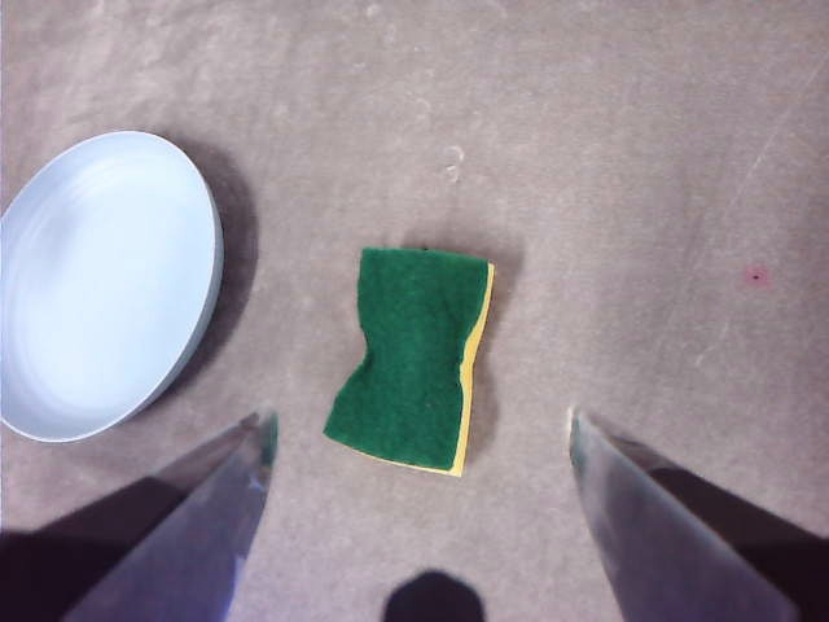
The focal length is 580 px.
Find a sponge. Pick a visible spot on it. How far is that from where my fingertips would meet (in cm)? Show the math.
Where the fingertips would meet: at (424, 422), depth ≈ 13.4 cm
Sponge: at (422, 434), depth ≈ 26.1 cm
Ahead = object depth - fingertip depth = 26.1 - 13.4 = 12.7 cm
Right of the fingertips ≈ -0.1 cm
Down from the fingertips ≈ 3.0 cm
Distance = √(ahead² + right² + down²) = √(12.7² + (-0.1)² + 3.0²) = 13.0 cm
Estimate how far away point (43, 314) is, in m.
0.394
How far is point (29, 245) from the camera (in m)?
0.401
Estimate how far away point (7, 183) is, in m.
0.457
